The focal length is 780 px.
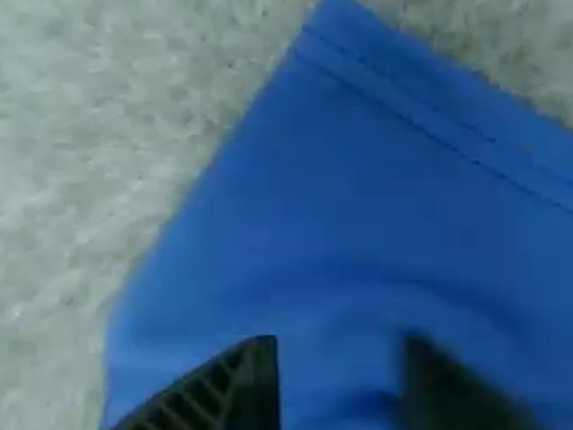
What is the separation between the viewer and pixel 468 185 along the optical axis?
0.583ft

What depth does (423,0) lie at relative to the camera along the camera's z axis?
18.4cm

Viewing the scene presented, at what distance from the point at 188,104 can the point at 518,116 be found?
0.08m

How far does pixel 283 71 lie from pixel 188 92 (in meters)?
0.02

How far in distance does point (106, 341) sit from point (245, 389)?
0.267 ft

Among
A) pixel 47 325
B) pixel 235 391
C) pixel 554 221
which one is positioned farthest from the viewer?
pixel 47 325

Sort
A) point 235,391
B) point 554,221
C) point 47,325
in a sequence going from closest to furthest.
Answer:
point 235,391 < point 554,221 < point 47,325

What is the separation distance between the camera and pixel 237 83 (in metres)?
0.19

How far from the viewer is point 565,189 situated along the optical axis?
0.17m

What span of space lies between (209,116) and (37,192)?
0.155ft

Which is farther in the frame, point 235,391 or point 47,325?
point 47,325

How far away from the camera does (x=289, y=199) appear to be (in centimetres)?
18.3

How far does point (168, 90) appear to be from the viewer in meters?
0.19

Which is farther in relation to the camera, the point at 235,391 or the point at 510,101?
the point at 510,101

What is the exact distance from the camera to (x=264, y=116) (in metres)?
0.19

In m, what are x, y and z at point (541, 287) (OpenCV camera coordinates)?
(0.056, 0.016, 0.169)

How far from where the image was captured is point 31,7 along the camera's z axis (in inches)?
7.91

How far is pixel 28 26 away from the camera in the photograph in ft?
0.66

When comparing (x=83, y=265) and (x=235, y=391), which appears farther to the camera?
(x=83, y=265)

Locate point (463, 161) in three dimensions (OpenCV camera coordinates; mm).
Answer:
(41, -12, 179)

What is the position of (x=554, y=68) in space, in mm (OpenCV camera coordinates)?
(62, -34, 177)

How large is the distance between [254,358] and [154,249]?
0.07 m

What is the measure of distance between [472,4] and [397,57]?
0.070 feet
